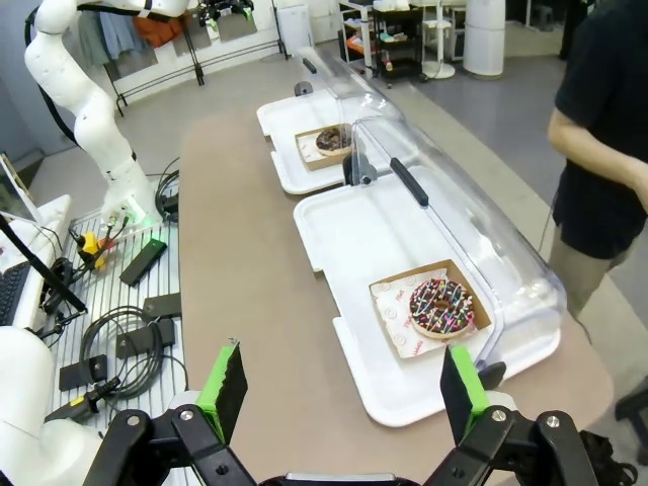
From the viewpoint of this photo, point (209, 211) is 0.775 metres away.
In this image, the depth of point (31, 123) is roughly 2.889 metres.
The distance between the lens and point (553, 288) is 0.346 metres.
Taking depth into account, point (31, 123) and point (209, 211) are 3.817 metres apart.
